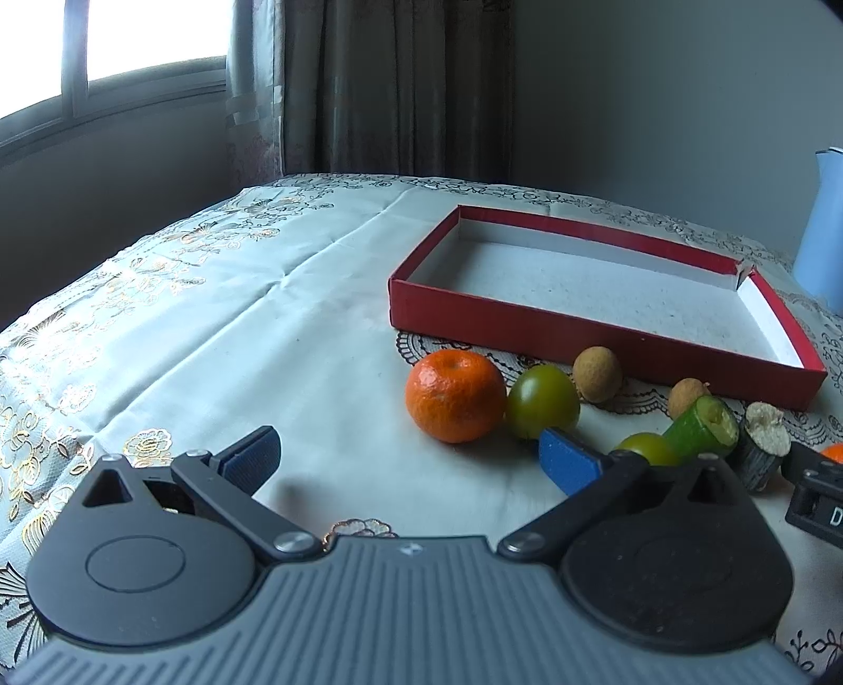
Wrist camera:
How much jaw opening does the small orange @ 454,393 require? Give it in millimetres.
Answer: 44
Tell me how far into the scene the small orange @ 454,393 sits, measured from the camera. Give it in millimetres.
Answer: 159
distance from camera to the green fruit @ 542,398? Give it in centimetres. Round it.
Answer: 16
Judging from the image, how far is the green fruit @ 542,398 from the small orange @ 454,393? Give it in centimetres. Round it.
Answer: 4
